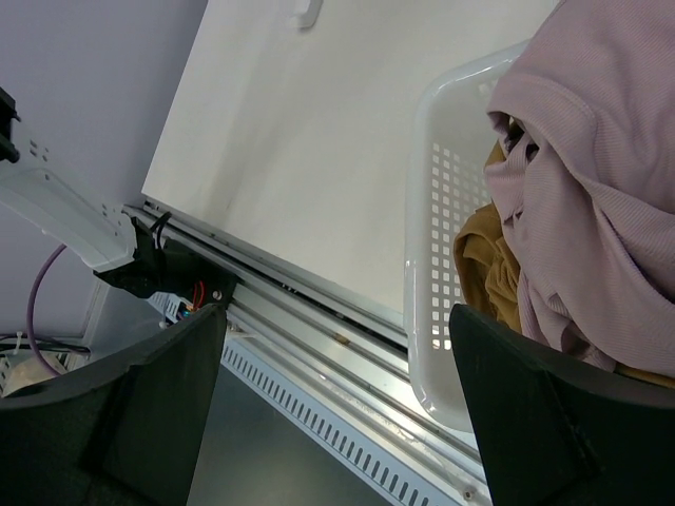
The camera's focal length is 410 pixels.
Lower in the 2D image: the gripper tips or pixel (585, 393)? Pixel (585, 393)
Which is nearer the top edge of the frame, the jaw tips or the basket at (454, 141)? The basket at (454, 141)
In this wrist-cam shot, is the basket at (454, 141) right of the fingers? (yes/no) Yes
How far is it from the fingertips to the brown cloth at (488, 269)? Approx. 20.4 cm
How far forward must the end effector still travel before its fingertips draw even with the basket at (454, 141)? Approx. 21.0 cm
